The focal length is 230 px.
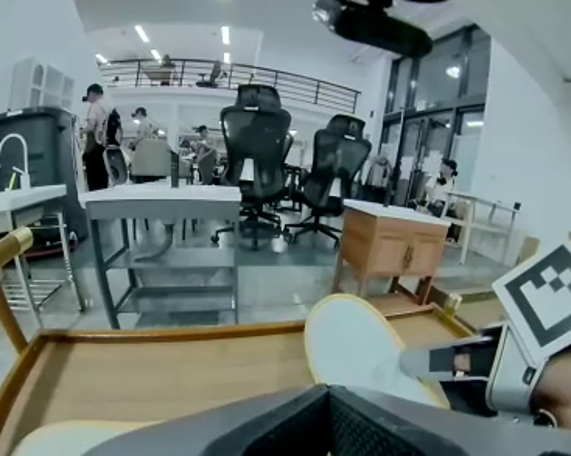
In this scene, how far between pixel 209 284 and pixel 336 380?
1375 millimetres

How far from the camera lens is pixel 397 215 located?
49.44 inches

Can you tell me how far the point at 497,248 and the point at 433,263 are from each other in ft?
7.55

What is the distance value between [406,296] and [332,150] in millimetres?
1288

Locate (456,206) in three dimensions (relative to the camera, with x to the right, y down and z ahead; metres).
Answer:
(2.526, -0.425, 3.015)

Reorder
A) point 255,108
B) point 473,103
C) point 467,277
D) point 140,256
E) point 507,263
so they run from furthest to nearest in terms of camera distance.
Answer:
1. point 473,103
2. point 507,263
3. point 467,277
4. point 255,108
5. point 140,256

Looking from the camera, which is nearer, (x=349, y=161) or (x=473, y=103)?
(x=349, y=161)

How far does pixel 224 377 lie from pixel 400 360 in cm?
19.4

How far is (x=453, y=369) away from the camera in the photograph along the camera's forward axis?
0.442ft

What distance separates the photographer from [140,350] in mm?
247

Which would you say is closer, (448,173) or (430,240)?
(430,240)

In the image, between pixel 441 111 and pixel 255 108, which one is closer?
pixel 255 108

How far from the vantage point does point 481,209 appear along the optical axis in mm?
2815

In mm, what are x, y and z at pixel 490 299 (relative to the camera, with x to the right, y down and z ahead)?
(1927, 607, 1643)

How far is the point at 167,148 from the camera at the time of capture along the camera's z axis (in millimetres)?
1676

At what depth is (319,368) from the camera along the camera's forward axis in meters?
0.22

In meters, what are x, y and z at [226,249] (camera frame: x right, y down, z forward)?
(-0.349, 0.122, 1.389)

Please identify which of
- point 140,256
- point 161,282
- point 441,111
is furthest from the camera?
point 441,111

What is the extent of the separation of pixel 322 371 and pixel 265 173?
163.4 cm

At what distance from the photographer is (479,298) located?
1.61 m

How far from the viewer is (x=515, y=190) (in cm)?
241.4

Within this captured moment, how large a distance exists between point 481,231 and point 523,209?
27.33 inches

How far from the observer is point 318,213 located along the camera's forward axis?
2.15 meters
